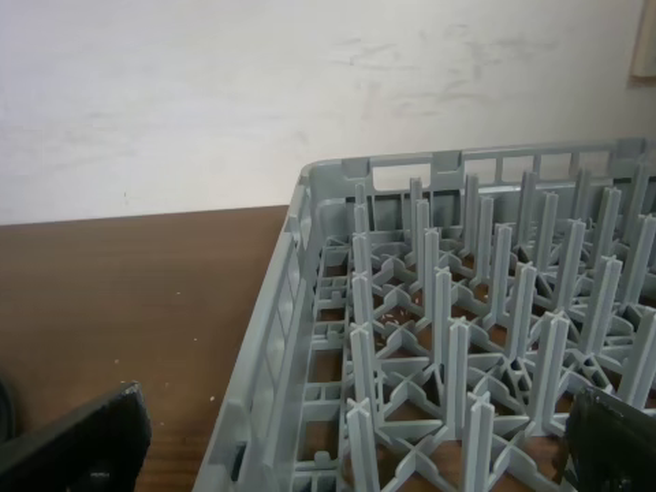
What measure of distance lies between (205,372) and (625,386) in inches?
11.75

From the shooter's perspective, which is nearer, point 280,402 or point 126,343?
point 280,402

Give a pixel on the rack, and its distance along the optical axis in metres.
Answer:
(511, 340), 0.303 metres

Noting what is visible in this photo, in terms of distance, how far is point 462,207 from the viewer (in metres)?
0.475

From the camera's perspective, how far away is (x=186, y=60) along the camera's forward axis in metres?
0.560

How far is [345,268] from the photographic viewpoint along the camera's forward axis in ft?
1.482

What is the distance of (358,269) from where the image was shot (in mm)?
405

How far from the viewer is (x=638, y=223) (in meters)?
0.313

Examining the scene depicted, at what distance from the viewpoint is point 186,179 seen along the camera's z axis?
2.083 feet

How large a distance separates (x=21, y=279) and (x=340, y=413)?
448 millimetres

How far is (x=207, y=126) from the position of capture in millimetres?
597

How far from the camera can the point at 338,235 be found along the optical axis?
49.6 cm

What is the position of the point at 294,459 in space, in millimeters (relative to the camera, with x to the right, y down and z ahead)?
(-19, 125, 261)

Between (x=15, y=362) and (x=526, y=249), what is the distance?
48.1cm

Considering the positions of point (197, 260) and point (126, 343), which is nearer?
point (126, 343)

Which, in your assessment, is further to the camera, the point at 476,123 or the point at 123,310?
the point at 476,123

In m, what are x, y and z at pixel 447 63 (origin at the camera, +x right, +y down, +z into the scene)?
(0.148, -0.225, 0.536)

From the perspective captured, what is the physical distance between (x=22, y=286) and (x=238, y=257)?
245 millimetres
